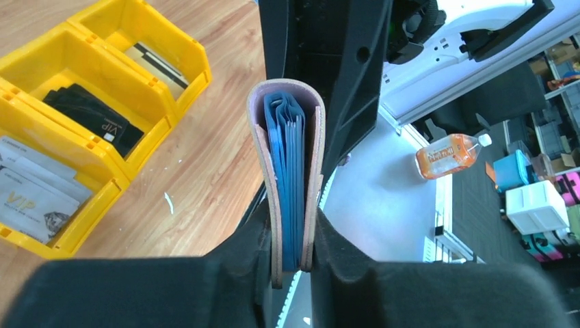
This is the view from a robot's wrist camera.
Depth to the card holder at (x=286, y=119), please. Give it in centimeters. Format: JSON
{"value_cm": 10.3}
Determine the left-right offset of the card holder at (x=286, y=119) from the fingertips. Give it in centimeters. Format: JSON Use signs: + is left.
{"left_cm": 0.2}
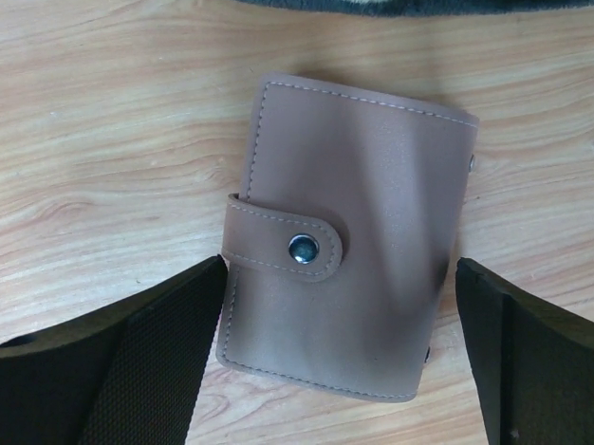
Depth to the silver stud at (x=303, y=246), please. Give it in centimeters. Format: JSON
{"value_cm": 13.0}
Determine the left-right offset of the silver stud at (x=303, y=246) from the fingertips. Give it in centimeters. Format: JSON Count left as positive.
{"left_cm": 1.1}
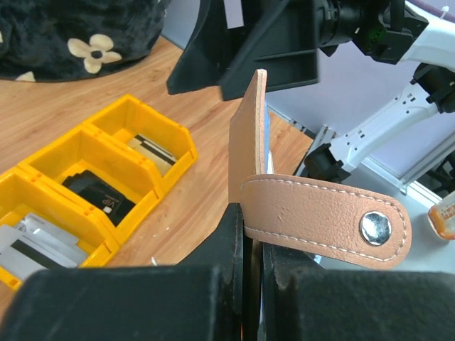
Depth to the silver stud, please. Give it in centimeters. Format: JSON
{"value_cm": 8.3}
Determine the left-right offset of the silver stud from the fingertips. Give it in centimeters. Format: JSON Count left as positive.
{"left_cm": -3.4}
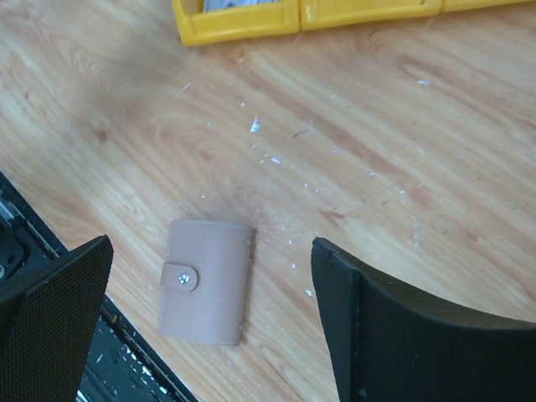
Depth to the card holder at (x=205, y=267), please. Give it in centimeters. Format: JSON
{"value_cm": 31.5}
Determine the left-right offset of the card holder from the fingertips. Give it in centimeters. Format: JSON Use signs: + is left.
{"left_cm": 1.2}
